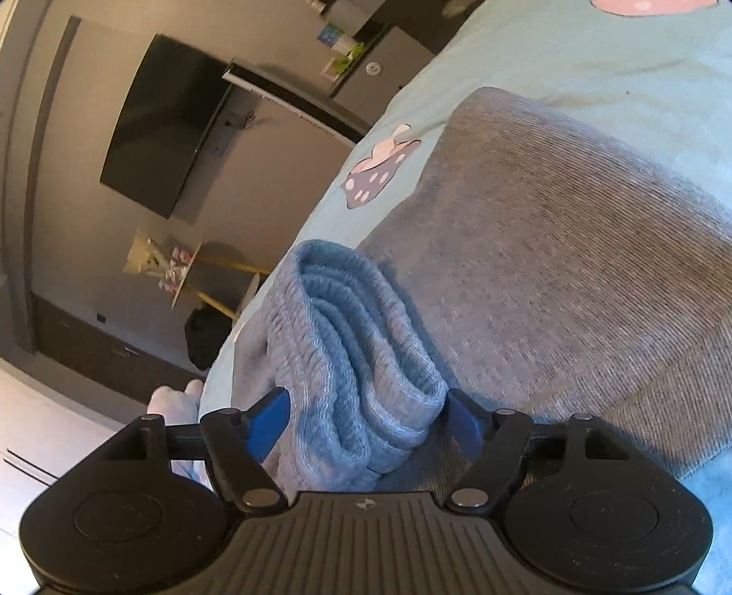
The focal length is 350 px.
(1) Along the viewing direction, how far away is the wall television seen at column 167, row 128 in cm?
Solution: Around 147 centimetres
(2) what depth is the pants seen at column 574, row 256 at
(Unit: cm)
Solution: Around 13 centimetres
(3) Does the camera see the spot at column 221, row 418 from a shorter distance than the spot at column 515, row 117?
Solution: Yes
